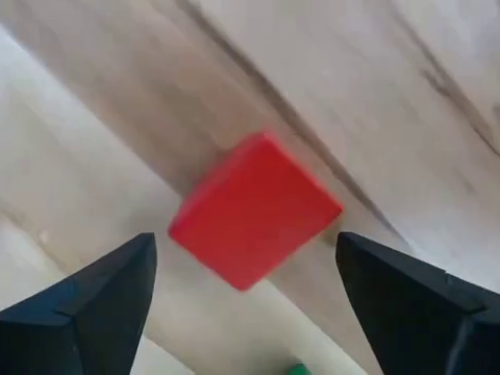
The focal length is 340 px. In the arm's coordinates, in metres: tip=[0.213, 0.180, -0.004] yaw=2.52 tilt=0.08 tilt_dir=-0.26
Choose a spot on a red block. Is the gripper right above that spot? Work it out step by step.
Red block: pixel (259, 207)
Where the gripper would land: (252, 245)
Offset right in the image ≈ 0.001 m
Offset up in the image ≈ 0.019 m
Image right, in the arm's axes = (cos(yaw), sin(yaw)) = (cos(2.52), sin(2.52)) = (-0.813, 0.582)
Image up, in the arm's axes = (-sin(yaw), cos(yaw)) = (-0.582, -0.813)
Move = offset right · image right + offset up · image up = 0.001 · (-0.813, 0.582) + 0.019 · (-0.582, -0.813) = (-0.012, -0.015) m
Target = tip + move = (0.213, 0.180) + (-0.012, -0.015) = (0.201, 0.165) m
Length of the move = √((-0.012)² + (-0.015)²) = 0.019 m
Lined up (within 0.02 m)? 0.019 < 0.02, so yes
